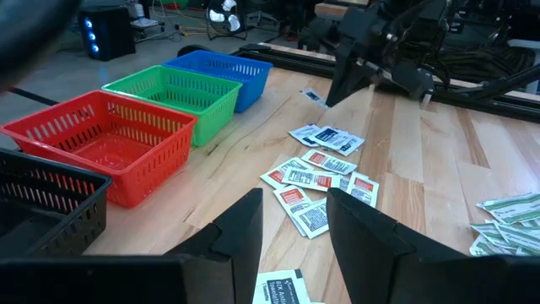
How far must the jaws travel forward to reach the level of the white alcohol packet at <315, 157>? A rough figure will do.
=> Around 9 in forward.
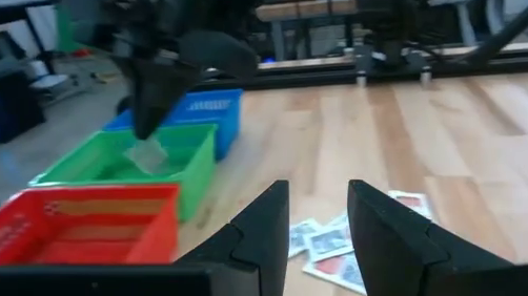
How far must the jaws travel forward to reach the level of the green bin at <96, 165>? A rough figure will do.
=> Around 10 in forward.
